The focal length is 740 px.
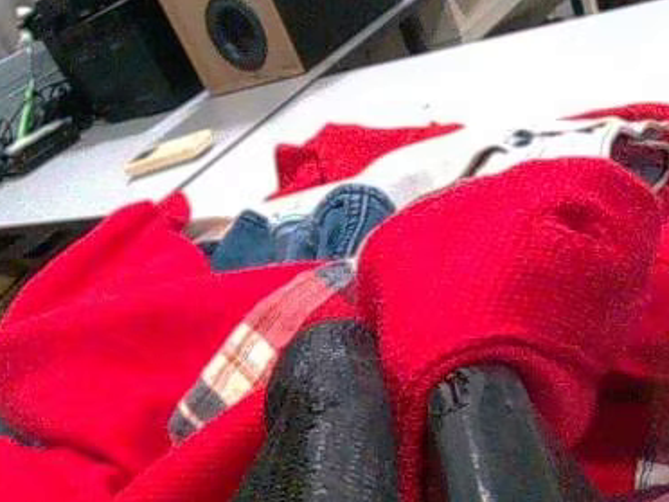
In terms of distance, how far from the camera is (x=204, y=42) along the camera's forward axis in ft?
3.378

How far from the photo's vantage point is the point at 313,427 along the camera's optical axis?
67mm

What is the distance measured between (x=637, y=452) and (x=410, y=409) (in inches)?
4.79

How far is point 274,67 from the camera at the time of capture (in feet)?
3.232

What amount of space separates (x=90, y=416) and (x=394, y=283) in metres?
0.159

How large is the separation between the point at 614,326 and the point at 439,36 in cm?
114.6

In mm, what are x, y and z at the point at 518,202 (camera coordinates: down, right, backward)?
(-6, 24, -94)

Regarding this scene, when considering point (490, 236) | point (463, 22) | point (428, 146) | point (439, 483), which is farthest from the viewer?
point (463, 22)

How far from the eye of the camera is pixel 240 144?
835 mm

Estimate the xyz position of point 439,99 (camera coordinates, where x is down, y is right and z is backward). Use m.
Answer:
(-0.141, 0.098, -0.694)

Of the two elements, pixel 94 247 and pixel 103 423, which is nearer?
pixel 103 423

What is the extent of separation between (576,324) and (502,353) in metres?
0.013

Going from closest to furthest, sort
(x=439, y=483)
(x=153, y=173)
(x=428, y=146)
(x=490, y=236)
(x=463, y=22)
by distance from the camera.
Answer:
(x=439, y=483) → (x=490, y=236) → (x=428, y=146) → (x=153, y=173) → (x=463, y=22)

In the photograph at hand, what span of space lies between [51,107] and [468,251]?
4.351ft

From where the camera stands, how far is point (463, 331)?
3.02 inches

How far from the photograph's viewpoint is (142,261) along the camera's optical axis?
0.415 meters

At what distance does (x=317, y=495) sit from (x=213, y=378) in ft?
0.422

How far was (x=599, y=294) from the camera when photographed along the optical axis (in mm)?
88

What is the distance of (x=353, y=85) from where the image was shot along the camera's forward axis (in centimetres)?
84.7

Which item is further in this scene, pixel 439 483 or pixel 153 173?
pixel 153 173

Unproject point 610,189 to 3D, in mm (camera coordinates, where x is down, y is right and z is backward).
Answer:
(-8, 38, -101)

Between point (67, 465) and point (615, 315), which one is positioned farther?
point (67, 465)

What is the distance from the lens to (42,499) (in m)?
0.207
